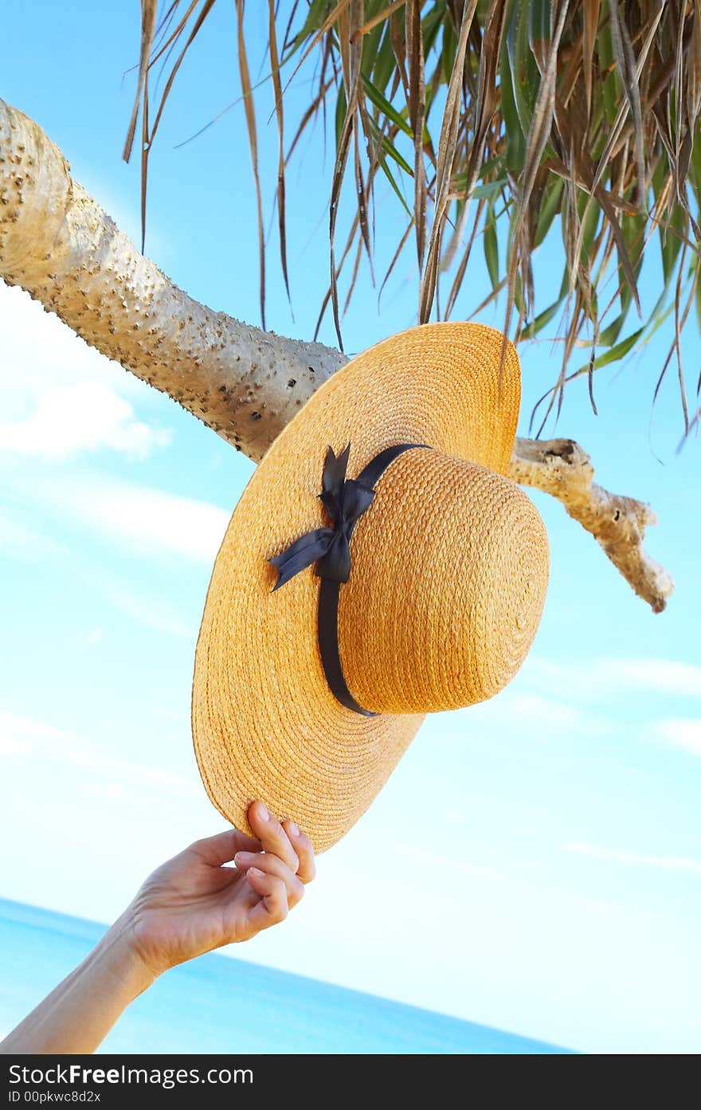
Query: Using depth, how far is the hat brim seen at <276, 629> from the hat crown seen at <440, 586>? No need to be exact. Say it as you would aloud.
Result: twelve centimetres
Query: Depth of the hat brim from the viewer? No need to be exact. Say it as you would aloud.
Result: one hundred four centimetres
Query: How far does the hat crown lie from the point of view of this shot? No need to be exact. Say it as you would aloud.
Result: one hundred seven centimetres
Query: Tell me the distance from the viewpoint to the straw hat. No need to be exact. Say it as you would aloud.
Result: one hundred seven centimetres
